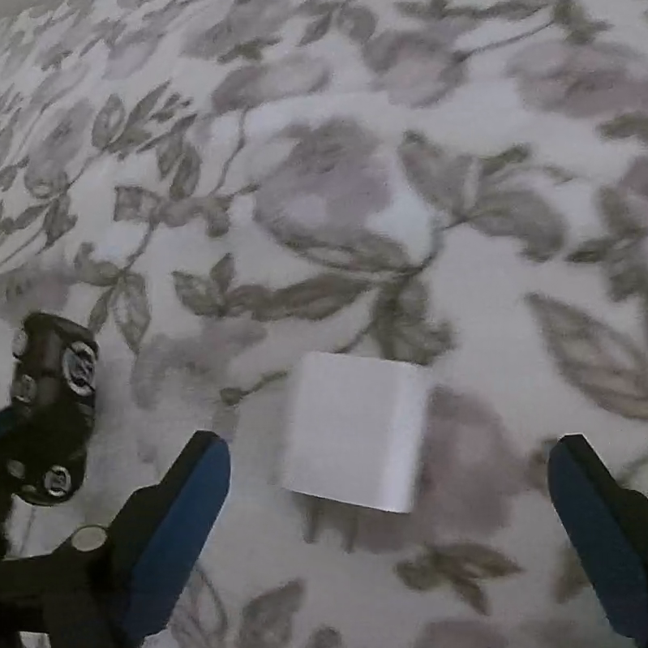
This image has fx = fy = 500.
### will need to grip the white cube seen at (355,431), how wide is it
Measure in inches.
About 1.6 in, judging by the image.

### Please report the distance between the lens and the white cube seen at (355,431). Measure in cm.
Maybe 13.3 cm.

